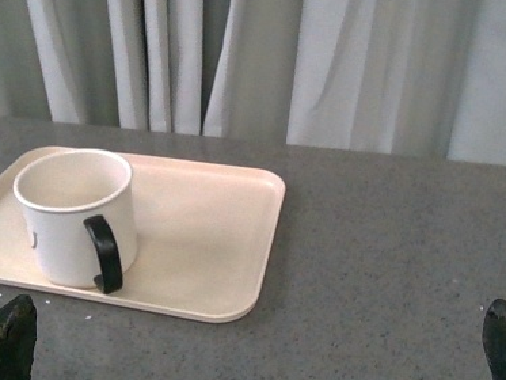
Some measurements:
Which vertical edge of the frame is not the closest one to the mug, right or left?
right
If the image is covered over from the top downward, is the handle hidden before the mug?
no
